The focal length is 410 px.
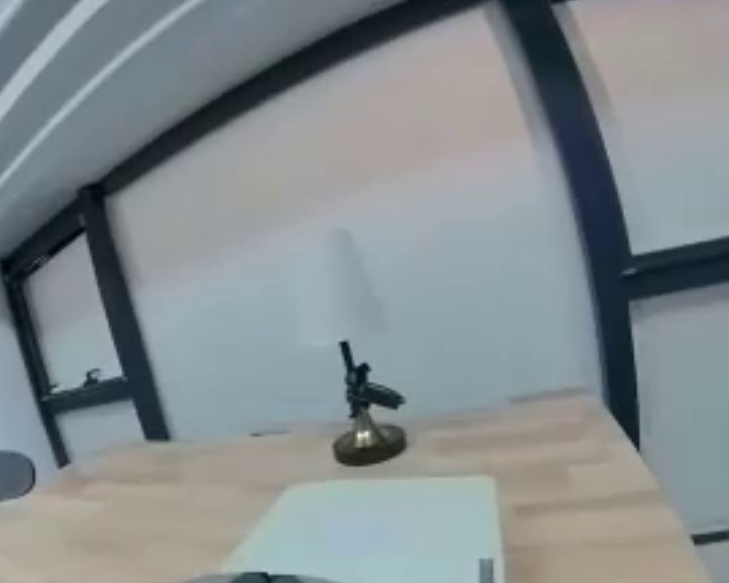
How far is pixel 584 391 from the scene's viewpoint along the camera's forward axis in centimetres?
71.2

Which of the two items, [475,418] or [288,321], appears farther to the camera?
[288,321]

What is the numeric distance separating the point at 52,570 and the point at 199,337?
106.3 cm

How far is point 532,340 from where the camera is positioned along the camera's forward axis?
1.09m

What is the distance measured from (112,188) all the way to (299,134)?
0.83 m

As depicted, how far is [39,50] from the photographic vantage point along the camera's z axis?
901 mm

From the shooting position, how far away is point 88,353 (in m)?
1.64

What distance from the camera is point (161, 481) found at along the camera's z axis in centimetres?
70.2

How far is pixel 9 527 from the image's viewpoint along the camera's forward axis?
549 mm

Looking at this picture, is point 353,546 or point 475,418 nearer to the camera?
point 353,546

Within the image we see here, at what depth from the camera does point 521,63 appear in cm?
106.5

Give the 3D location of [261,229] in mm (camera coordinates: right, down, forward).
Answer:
(-325, -207, 1307)

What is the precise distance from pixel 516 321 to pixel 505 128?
1.647 ft

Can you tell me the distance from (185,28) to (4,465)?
1.22 meters

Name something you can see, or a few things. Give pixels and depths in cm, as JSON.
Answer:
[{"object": "folder", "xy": [388, 524], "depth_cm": 33.5}]

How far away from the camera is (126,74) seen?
1063 mm

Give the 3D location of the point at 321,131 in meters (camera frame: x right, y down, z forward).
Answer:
(-0.118, -0.482, 1.230)
